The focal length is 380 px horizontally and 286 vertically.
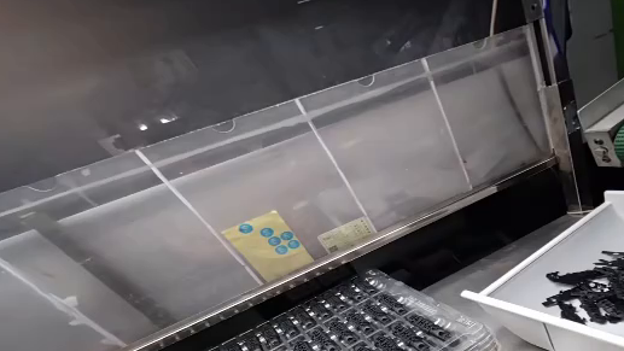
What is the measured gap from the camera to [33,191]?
0.52 metres

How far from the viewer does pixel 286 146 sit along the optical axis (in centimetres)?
59.2

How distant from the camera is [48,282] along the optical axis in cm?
53.9

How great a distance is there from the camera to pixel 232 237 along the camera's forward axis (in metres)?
0.58

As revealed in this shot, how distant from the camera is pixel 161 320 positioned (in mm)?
576

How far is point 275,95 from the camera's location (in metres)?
0.68

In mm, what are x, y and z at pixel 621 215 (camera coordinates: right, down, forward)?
(529, 76, 569)

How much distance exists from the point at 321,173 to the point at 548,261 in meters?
0.41

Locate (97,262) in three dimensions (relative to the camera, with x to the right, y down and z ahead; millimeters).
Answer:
(-281, 157, 551)

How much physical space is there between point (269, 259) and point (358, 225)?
0.525 feet

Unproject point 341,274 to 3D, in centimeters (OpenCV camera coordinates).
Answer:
(6.6, 32.2, 92.4)

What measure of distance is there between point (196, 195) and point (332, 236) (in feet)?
0.69

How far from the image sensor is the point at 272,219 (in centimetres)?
59.9

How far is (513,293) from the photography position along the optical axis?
1.595 ft

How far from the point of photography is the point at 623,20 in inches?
29.95
